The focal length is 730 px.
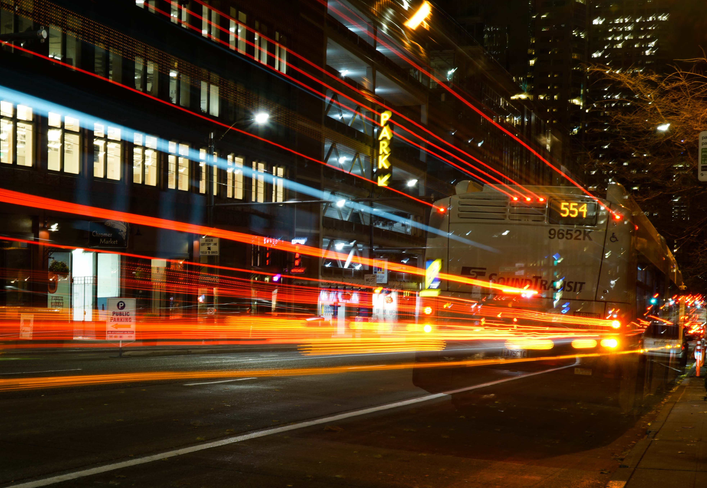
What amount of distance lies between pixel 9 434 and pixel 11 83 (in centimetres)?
2110

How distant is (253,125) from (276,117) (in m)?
2.53

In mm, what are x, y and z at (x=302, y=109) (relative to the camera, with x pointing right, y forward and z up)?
(-3081, 44485, 8133)

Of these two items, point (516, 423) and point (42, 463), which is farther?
point (516, 423)

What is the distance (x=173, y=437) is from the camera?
9.19 meters

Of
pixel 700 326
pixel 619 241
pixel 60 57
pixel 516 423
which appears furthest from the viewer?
pixel 700 326

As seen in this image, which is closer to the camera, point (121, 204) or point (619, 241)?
point (619, 241)

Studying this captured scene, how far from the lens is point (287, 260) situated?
42387 millimetres

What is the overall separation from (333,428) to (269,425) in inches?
35.4

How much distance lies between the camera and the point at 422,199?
183 ft

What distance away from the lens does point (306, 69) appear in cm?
4480

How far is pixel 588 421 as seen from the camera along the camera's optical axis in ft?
40.2

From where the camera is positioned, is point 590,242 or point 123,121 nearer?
point 590,242

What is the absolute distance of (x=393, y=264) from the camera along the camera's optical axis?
5974cm

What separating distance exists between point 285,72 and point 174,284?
14.9 m

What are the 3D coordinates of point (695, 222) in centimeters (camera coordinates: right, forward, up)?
(888, 1905, 57)

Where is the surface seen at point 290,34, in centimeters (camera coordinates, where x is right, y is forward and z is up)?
(-371, 4358, 1240)

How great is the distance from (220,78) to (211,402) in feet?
91.9

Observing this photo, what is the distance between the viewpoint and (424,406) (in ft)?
42.2

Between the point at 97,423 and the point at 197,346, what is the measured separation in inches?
617

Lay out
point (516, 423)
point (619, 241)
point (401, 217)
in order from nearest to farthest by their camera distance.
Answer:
point (516, 423) < point (619, 241) < point (401, 217)

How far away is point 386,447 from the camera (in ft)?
30.4

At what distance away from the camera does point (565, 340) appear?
47.9ft
